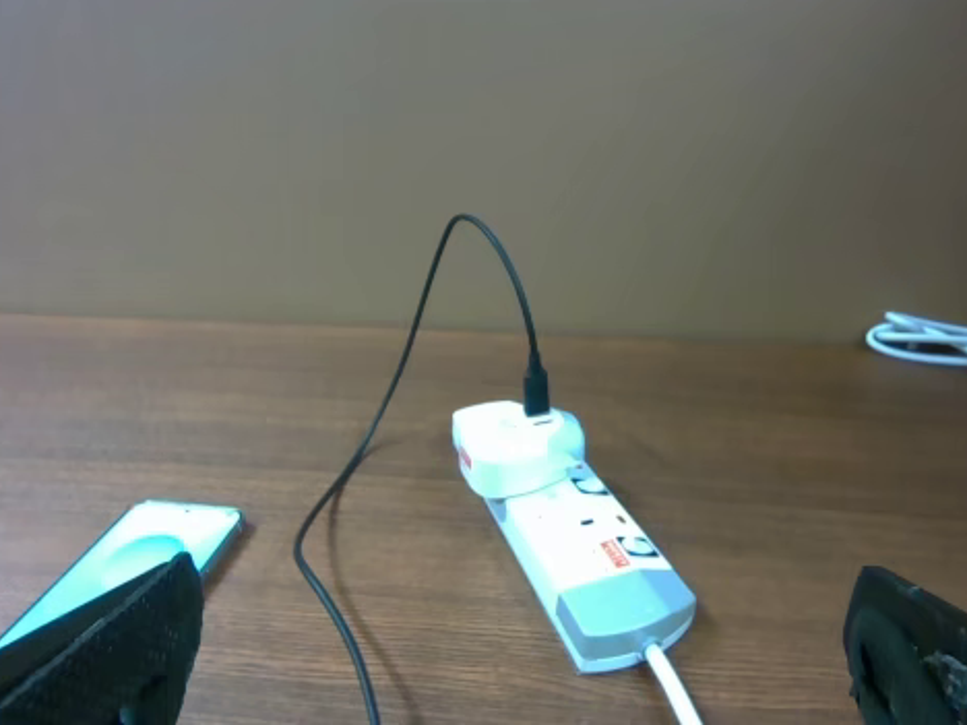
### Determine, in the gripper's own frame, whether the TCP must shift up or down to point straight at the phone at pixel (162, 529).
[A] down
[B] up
A

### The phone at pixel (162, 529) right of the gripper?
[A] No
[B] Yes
A

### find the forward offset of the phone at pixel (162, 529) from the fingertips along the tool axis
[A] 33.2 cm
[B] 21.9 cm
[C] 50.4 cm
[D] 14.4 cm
B

